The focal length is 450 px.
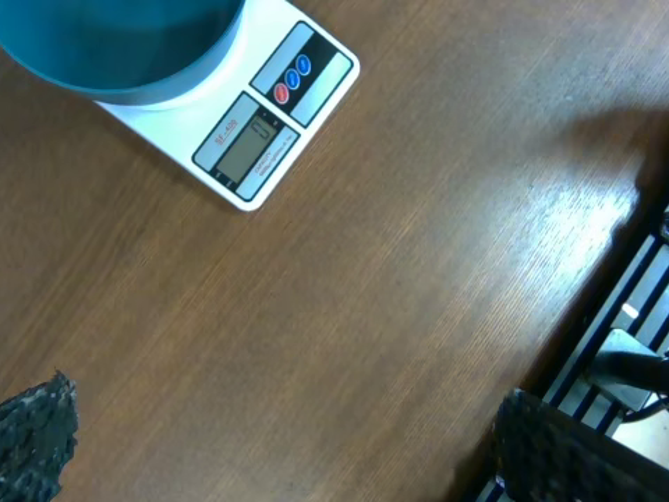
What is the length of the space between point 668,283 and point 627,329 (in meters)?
0.050

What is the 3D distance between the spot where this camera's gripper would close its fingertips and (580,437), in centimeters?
5.3

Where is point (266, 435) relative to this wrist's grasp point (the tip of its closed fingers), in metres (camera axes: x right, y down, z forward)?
(-0.043, 0.108, 0.248)

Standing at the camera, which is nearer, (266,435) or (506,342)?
(266,435)

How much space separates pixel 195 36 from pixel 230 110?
58 millimetres

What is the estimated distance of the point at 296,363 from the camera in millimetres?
350

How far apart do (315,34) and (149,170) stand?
6.67 inches

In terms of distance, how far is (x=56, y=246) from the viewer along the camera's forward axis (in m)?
0.334

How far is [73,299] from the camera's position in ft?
1.090

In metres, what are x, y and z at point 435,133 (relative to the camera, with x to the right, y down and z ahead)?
(0.082, -0.097, 0.381)

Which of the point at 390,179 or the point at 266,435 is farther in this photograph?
the point at 390,179

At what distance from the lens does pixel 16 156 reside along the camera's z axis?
33.6cm

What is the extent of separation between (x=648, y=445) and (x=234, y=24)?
0.433 meters

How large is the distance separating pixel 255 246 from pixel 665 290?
32.3 cm

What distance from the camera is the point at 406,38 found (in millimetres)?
385

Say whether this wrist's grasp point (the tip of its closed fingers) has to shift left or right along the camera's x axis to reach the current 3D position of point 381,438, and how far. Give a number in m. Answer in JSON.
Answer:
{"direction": "right", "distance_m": 0.045}

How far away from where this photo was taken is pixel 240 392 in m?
0.343

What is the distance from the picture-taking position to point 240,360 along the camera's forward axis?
13.57 inches

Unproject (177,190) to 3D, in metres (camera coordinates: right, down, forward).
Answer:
(-0.125, -0.048, 0.350)

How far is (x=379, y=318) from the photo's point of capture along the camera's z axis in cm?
36.1

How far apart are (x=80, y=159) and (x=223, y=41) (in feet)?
0.541

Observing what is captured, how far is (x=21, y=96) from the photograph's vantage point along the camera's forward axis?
0.341 m

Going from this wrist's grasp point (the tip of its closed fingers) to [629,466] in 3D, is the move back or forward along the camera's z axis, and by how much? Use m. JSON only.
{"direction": "back", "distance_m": 0.026}

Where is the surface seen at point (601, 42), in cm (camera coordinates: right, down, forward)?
(22.8, -17.9, 40.7)
